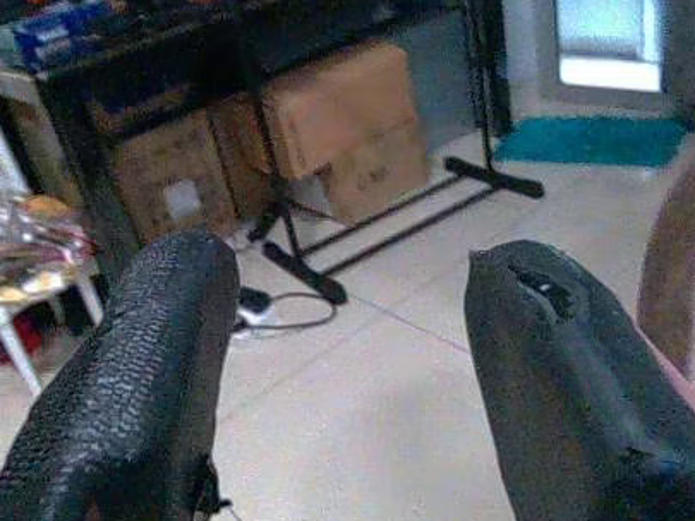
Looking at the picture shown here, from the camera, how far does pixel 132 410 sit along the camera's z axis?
0.061 m

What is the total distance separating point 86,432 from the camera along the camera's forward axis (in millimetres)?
60

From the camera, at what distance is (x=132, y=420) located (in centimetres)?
6.1

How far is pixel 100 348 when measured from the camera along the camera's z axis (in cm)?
6.8

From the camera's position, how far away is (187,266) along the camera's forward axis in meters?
0.083

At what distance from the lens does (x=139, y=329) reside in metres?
0.068

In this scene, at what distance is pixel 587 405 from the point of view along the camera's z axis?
6.7 centimetres

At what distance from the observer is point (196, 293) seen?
0.078 m

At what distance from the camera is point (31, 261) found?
4.675ft

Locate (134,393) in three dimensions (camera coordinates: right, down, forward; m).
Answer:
(-0.019, 0.012, 0.062)
